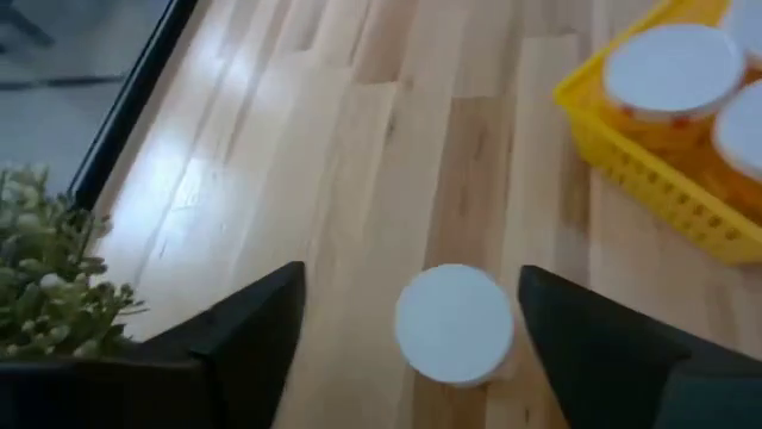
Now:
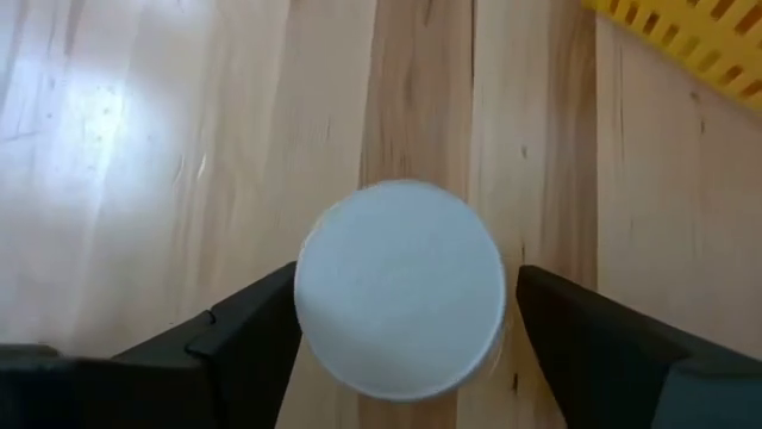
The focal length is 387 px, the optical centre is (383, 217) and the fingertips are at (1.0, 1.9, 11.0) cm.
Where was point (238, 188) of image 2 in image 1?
[338, 256]
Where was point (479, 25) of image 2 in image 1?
[512, 167]
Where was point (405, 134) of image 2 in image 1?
[458, 233]
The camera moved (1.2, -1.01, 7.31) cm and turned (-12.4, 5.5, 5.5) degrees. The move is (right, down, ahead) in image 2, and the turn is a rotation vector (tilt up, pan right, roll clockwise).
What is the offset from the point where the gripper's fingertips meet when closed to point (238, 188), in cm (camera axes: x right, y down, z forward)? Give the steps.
In image 1: (338, 256)
Lens distortion: small
Corrected for the turn = (338, 256) rotated by (12.4, -5.5, -5.5) degrees = (300, 178)
Shift in x = 300 − 238 = 62 px
Pixels from centre = 300 − 383 = -83 px
Depth = (focal length × move right − pixels from centre × move ahead) / shift = (387 × 1.2 − (-83) × 7.31) / 62 = (464.4 − (-606.73)) / 62 = 1071.13 / 62 = 17.3 cm
Right of the camera = (x − centre x) × depth / focal length = (238 − 383) × 17.3 / 387 = -6.5 cm
Down from the camera = (y − centre y) × depth / focal length = (188 − 217) × 17.3 / 387 = -1.3 cm
From the fingertips = (right, down, depth) − fingertips = (-6.5, -1.3, 17.3) − (1.0, 1.9, 11.0) = (-7.5, -3.2, 6.3) cm
If I closed now, would that point be between the fingertips? no
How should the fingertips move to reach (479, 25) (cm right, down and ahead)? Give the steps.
In image 1: (512, 167)
Lens distortion: small
Corrected for the turn = (512, 167) rotated by (12.4, -5.5, -5.5) degrees = (468, 70)
Shift in y = 70 − 25 = 45 px
Pixels from centre = 70 − 217 = -147 px
Depth = (focal length × move down − pixels from centre × move ahead) / shift = (387 × (-1.01) − (-147) × 7.31) / 45 = (-390.87 − (-1074.57)) / 45 = 683.7 / 45 = 15.2 cm
Right of the camera = (x − centre x) × depth / focal length = (479 − 383) × 15.2 / 387 = 3.8 cm
Down from the camera = (y − centre y) × depth / focal length = (25 − 217) × 15.2 / 387 = -7.5 cm
From the fingertips = (right, down, depth) − fingertips = (3.8, -7.5, 15.2) − (1.0, 1.9, 11.0) = (2.8, -9.4, 4.2) cm
If I closed now, would that point be between the fingertips? no
